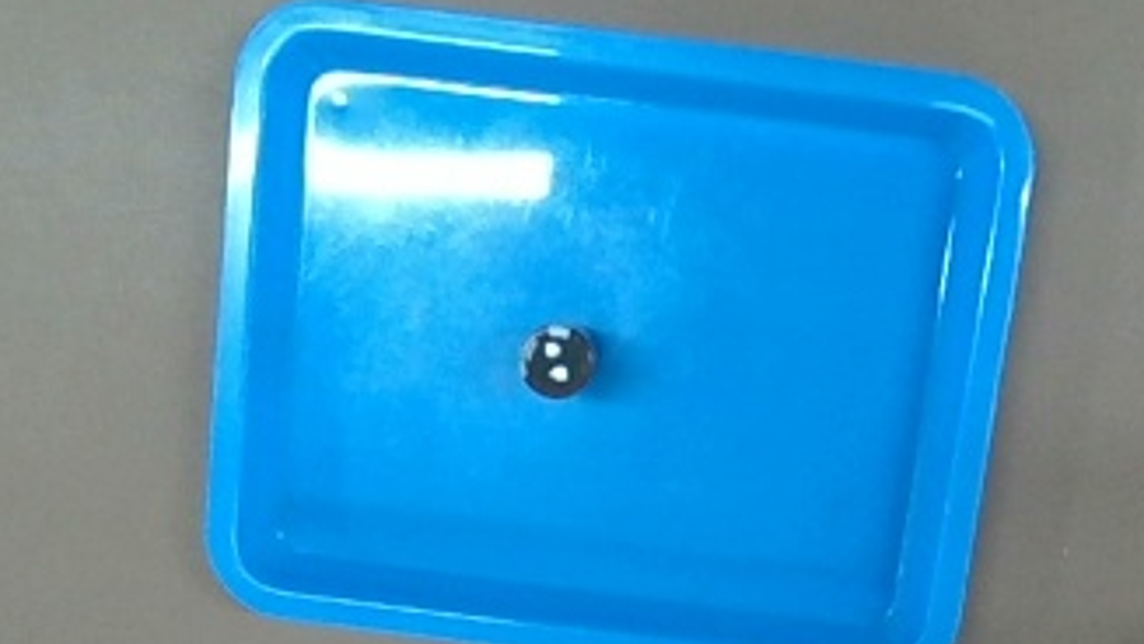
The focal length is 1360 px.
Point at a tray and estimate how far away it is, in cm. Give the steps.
Location: (589, 628)
Opposite edges: (221, 296), (999, 395)
Size in the image = sqrt((999 - 221)^2 + (395 - 296)^2) = 784 px
True size: about 33.6 cm
Distance from the camera = focal length * true size / size in the image = 1360 * 33.6 / 784 = 58.3 cm
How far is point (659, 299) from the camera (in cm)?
60.1
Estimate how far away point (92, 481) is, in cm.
62.1
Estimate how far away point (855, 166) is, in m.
0.59
